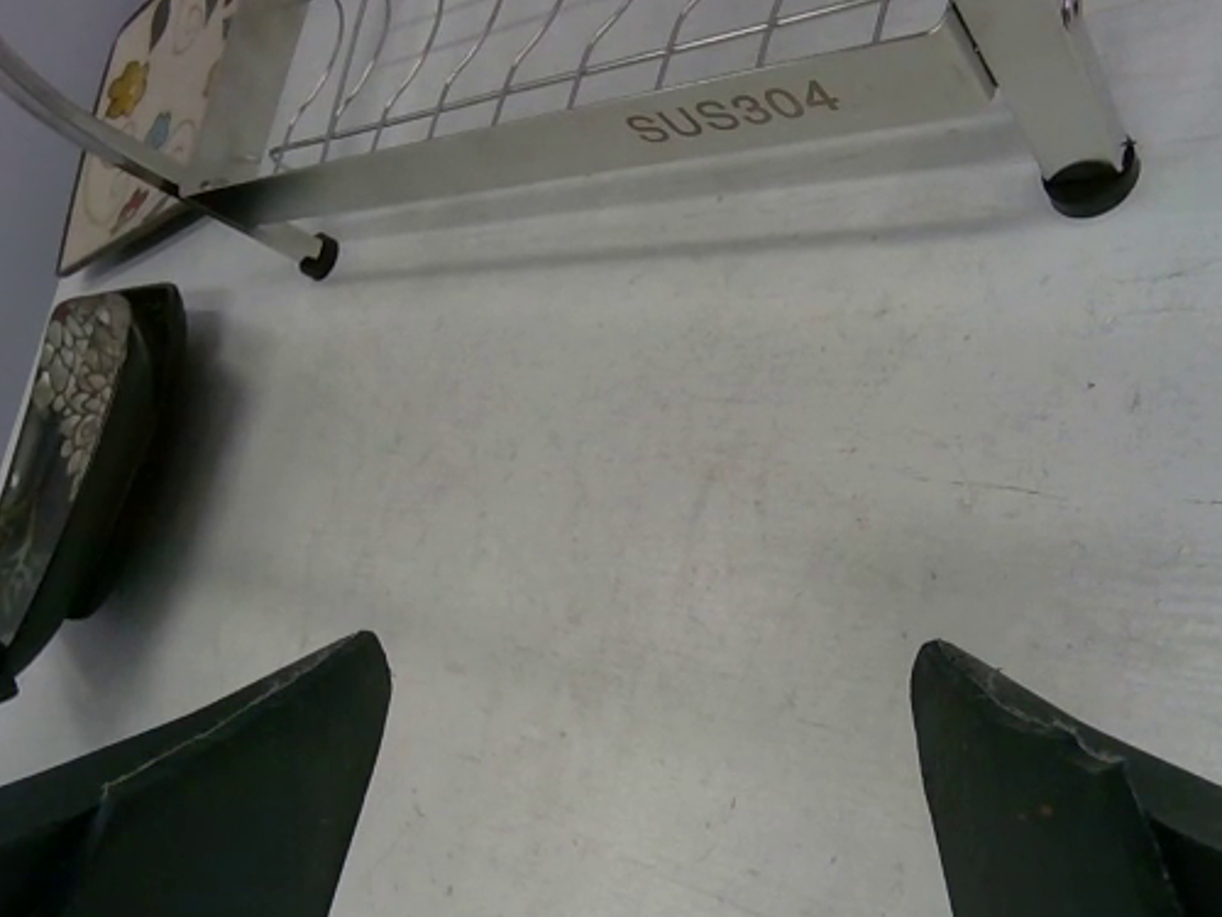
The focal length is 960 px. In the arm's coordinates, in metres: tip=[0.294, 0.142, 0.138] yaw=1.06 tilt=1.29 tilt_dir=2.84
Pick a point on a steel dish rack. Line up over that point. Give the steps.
Steel dish rack: at (433, 74)
Going straight down, the gripper lands at: (945, 750)
Offset right in the image ≈ -0.222 m
Offset up in the image ≈ 0.337 m
Image right, in the arm's axes = (cos(yaw), sin(yaw)) = (cos(1.06), sin(1.06)) = (0.489, 0.872)
Image up, in the arm's axes = (-sin(yaw), cos(yaw)) = (-0.872, 0.489)
Move = offset right · image right + offset up · image up = -0.222 · (0.489, 0.872) + 0.337 · (-0.872, 0.489) = (-0.402, -0.029) m
New position = tip + move = (0.294, 0.142) + (-0.402, -0.029) = (-0.108, 0.113) m
Length of the move = √((-0.402)² + (-0.029)²) = 0.403 m
Lined up before moving (within 0.02 m)? 0.403 ≥ 0.02, so no
